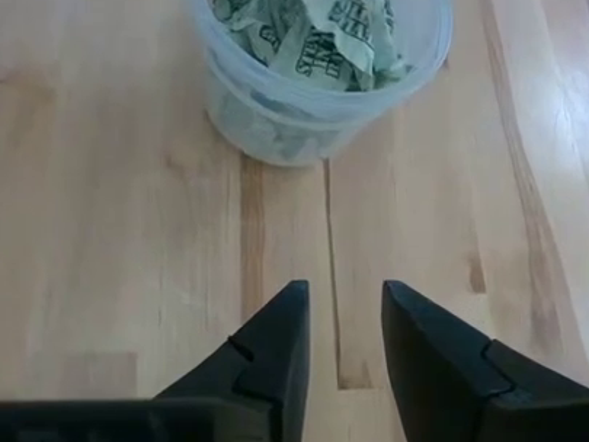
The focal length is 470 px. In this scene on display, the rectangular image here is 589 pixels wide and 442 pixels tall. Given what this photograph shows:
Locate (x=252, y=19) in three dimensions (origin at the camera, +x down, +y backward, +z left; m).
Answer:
(-0.079, -0.187, 0.016)

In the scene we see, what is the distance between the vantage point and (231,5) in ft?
0.631

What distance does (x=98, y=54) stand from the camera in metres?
0.240

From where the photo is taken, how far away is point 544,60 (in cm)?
31.9

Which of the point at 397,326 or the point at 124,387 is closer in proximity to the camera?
the point at 397,326

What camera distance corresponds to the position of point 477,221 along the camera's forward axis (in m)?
0.263

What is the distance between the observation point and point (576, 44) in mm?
333

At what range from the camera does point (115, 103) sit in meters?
0.234

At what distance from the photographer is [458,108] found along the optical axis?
0.940ft

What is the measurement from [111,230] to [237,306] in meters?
0.066

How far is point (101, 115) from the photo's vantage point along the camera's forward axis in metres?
0.230

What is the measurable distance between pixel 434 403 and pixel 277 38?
0.154 meters

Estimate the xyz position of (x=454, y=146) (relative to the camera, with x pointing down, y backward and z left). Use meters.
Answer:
(-0.044, -0.276, -0.094)

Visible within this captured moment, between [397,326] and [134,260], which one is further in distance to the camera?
[134,260]

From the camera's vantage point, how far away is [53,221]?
0.687ft

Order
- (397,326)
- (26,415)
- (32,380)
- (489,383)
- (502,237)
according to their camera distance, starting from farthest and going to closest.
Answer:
(502,237) > (32,380) > (397,326) > (489,383) > (26,415)

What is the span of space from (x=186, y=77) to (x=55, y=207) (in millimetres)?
91

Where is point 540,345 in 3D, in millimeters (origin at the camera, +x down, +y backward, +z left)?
(66, -248, -131)

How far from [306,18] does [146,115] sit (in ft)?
0.316

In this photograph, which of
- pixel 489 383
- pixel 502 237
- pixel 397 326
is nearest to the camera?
pixel 489 383

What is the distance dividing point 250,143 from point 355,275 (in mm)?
82

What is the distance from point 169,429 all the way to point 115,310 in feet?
0.597

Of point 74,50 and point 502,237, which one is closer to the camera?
point 74,50
